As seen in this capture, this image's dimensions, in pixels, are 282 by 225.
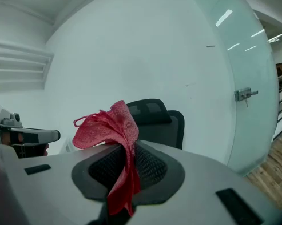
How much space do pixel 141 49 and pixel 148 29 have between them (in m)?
0.202

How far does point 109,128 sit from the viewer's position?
0.111 meters

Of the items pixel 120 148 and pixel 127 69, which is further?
pixel 127 69

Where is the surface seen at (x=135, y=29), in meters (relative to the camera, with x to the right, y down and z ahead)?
(-0.034, -0.728, 0.552)

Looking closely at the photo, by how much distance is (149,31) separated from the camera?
542 millimetres

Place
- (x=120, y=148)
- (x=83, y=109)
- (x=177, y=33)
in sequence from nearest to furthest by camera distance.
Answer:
(x=120, y=148) < (x=177, y=33) < (x=83, y=109)

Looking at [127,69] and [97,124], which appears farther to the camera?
[127,69]

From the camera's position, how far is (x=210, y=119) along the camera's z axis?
63.3 cm

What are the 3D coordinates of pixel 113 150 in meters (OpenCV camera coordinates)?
(-0.028, 0.041, 0.086)

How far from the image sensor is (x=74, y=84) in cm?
80.5

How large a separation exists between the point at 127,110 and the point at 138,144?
0.044 m

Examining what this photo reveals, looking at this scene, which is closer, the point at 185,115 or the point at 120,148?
the point at 120,148

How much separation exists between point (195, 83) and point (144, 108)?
45.1 centimetres

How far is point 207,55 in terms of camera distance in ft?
1.686

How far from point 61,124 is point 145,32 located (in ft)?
5.275

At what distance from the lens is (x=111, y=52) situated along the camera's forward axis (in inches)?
25.33

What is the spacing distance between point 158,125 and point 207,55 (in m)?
0.683

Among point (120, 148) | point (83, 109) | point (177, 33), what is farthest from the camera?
point (83, 109)

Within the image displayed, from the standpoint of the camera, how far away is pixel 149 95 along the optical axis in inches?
26.88

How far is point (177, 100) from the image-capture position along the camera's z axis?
2.143 ft

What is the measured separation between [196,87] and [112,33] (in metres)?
0.903

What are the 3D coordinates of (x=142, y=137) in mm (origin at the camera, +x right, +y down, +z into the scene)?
(14, 192, 652)

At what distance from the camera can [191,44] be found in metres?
0.515
